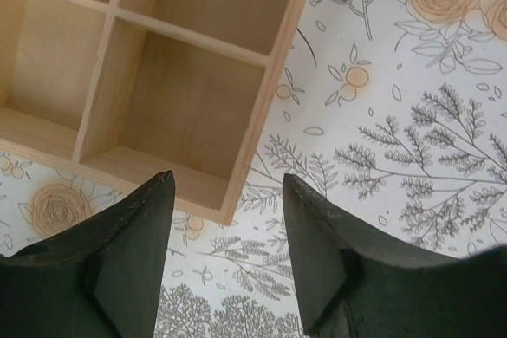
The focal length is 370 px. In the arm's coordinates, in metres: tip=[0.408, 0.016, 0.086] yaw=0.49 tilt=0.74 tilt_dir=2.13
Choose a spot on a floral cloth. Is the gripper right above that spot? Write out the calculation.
Floral cloth: pixel (432, 122)
Where the gripper would land: (228, 169)
Offset right in the picture ~ 0.113 m
Offset up in the picture ~ 0.017 m
Picture right, in the arm's axes = (cos(yaw), sin(yaw)) = (cos(0.49), sin(0.49)) = (0.882, 0.471)
Picture up, in the arm's axes = (-sin(yaw), cos(yaw)) = (-0.471, 0.882)
Move = offset right * picture right + offset up * picture up = 0.113 * (0.882, 0.471) + 0.017 * (-0.471, 0.882) = (0.092, 0.068) m
New position = tip + move = (0.408, 0.016) + (0.092, 0.068) = (0.500, 0.084) m
Distance to move = sqrt(0.092**2 + 0.068**2) = 0.114 m
Lined up (within 0.02 m)? 0.114 >= 0.02, so no
